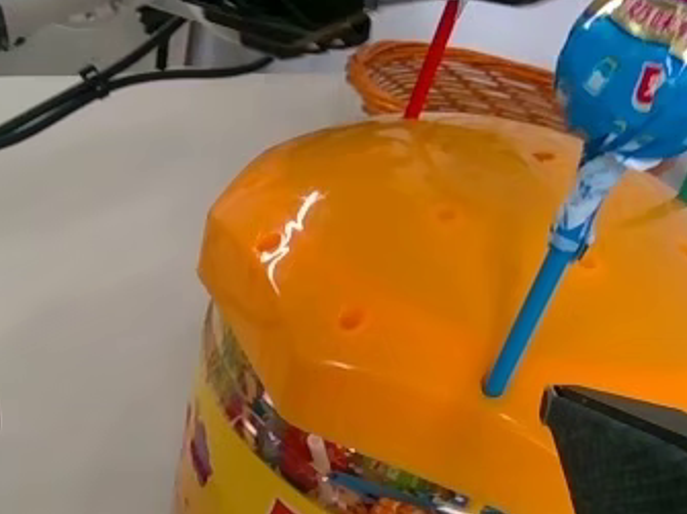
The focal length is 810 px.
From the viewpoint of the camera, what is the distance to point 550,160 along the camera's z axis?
0.205 meters

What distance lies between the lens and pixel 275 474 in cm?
17.7

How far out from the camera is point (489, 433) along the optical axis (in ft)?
0.490

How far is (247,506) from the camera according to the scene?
0.615ft

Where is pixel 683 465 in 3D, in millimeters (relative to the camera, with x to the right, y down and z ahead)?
(31, 19, 77)

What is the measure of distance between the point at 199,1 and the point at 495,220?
4.53 inches

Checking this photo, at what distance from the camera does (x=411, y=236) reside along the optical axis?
173mm

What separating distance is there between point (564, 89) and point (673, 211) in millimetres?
88

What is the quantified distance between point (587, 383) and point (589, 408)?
0.201ft

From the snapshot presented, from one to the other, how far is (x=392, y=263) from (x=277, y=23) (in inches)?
3.49

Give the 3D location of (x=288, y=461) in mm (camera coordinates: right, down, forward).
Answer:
(-12, 45, 173)

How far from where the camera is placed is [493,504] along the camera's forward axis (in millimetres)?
154

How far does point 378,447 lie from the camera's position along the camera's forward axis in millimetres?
155

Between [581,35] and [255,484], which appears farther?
[255,484]

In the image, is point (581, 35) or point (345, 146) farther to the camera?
point (345, 146)

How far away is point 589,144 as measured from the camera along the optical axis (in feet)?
0.422

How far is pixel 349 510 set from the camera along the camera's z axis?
0.551ft

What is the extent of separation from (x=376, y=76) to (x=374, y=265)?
0.606m

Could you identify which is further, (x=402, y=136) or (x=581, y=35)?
(x=402, y=136)

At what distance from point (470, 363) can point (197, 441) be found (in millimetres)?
91

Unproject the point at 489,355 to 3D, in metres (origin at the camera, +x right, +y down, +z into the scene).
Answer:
(0.026, 0.018, 0.153)
